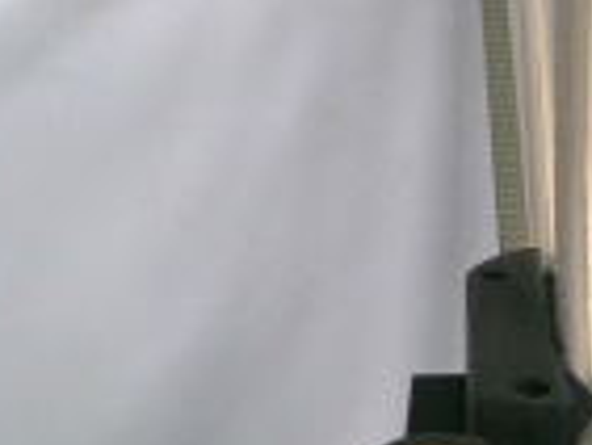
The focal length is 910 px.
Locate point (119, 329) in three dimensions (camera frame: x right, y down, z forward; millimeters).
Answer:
(-31, 20, 177)

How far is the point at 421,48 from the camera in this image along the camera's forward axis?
22.7 centimetres

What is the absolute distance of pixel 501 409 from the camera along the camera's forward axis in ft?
0.263

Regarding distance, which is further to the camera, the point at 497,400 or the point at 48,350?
the point at 48,350

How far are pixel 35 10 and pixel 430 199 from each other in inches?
3.53

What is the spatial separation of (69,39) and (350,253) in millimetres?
72

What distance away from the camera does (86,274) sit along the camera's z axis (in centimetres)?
18.2

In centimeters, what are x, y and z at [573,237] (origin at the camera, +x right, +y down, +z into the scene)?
(2.8, 0.1, 8.8)

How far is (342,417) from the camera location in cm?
17.6

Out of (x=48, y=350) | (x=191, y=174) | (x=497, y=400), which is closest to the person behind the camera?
(x=497, y=400)

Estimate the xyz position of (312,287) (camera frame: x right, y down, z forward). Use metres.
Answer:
(0.004, 0.013, 0.189)

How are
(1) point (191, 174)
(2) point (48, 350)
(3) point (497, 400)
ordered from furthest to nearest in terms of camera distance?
(1) point (191, 174) → (2) point (48, 350) → (3) point (497, 400)

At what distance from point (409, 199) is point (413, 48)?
4.3 cm

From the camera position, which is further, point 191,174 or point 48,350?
point 191,174

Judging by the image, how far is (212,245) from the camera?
190 millimetres

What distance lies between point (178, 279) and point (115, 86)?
1.77 inches

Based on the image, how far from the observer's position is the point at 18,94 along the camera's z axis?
198 millimetres

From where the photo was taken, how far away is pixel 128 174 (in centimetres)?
19.4

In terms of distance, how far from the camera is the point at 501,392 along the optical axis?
0.268 ft

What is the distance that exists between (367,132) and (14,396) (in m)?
0.092

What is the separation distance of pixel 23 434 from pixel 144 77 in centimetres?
7.9

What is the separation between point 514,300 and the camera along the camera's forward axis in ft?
0.335
